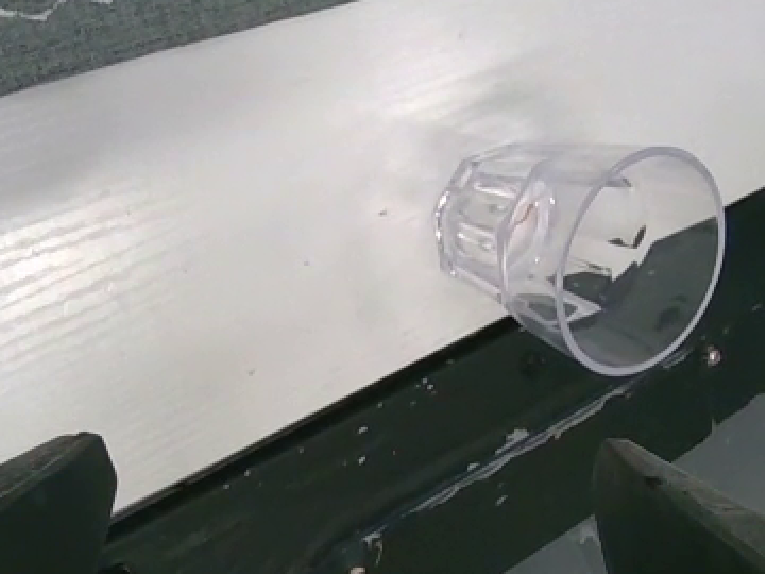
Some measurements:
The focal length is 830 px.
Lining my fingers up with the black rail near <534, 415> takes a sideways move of 0.082 meters right.
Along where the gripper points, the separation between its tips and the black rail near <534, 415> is 0.159 meters.
